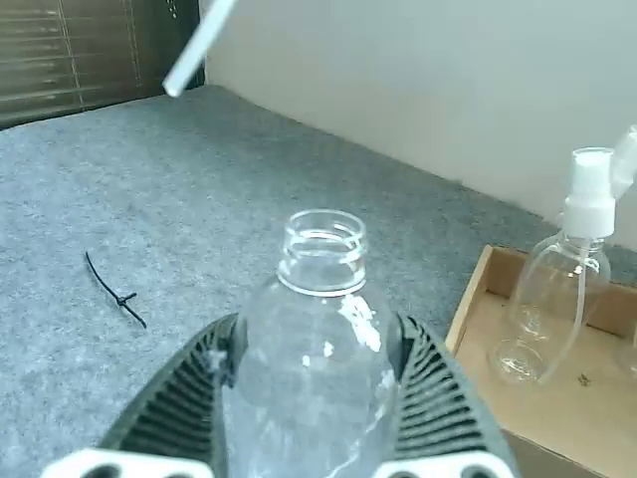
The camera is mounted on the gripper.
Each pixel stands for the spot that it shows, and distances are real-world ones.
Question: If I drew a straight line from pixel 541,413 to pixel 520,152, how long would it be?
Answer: 27.0 centimetres

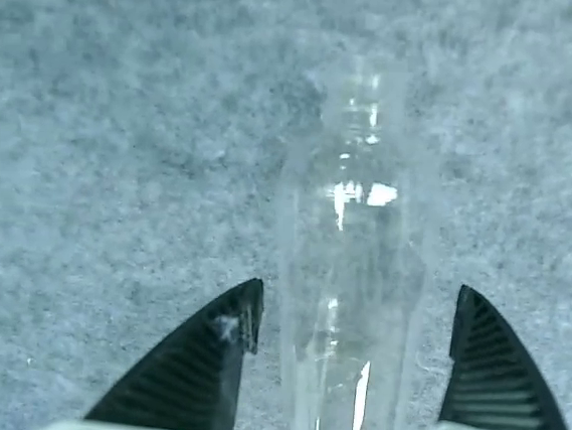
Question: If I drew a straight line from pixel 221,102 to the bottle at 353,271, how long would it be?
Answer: 6.9 centimetres

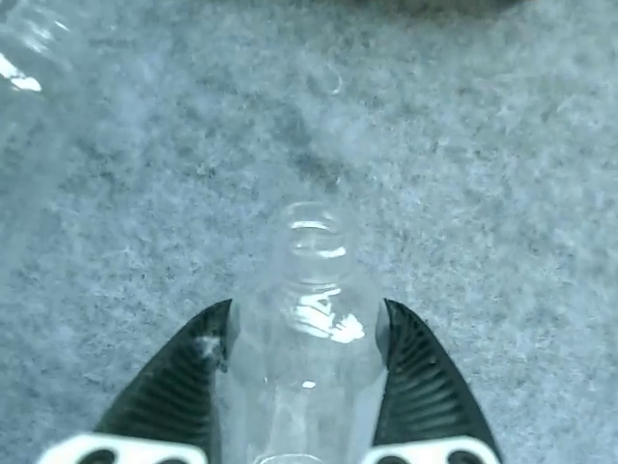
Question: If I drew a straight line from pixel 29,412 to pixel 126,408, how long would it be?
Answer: 10.8 centimetres

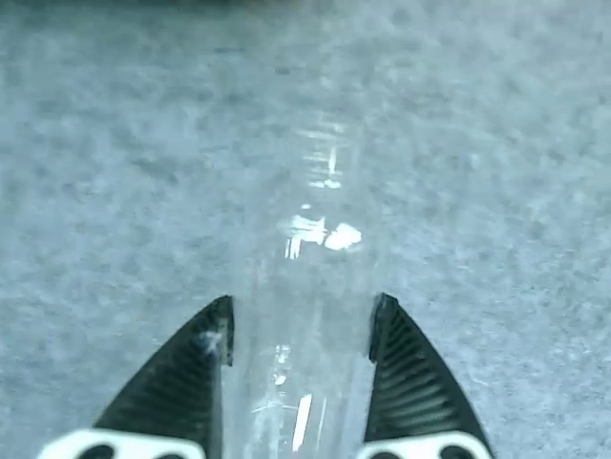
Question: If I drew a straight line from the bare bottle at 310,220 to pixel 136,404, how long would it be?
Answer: 11.9 centimetres

